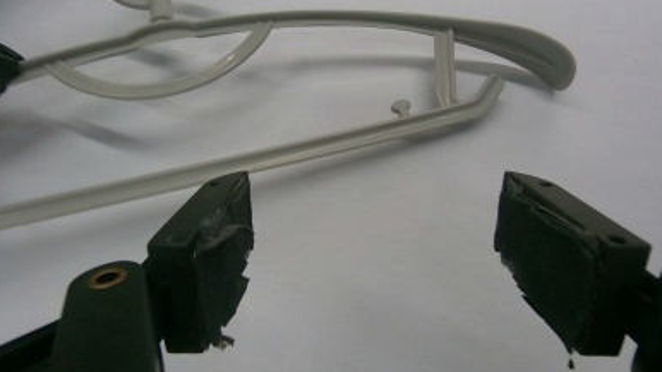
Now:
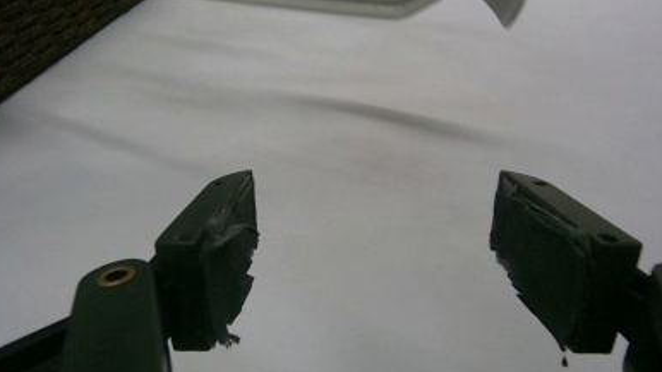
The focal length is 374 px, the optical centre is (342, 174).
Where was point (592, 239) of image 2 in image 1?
on the gripper
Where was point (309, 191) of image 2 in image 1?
[277, 202]
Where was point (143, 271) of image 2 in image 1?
on the gripper
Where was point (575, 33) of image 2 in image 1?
[578, 15]
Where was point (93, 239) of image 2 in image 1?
[10, 259]
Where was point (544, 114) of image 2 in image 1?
[544, 114]
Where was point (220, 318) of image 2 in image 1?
on the gripper
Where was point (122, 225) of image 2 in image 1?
[48, 241]
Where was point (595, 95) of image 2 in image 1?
[599, 93]
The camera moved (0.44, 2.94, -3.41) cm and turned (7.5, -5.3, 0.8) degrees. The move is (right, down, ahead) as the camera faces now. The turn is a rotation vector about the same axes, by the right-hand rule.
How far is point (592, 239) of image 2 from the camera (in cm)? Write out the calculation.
Same point in image 1: it moves with the camera, so can't triangulate
Depth by eye ≈ 6.6 cm
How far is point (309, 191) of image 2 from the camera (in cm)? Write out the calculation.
Same point in image 1: (277, 202)
Lens distortion: small
Without the rotation = (277, 202) rotated by (-7.5, 5.3, -0.8) degrees = (312, 252)
Shift in y = 252 - 191 = 61 px
Pixels from centre = 252 - 174 = 78 px
Depth = (focal length · move down - pixels from centre · move ahead) / shift = (374 · 2.94 - 78 · (-3.41)) / 61 = (1099.56 - (-265.98)) / 61 = 1365.54 / 61 = 22.4 cm
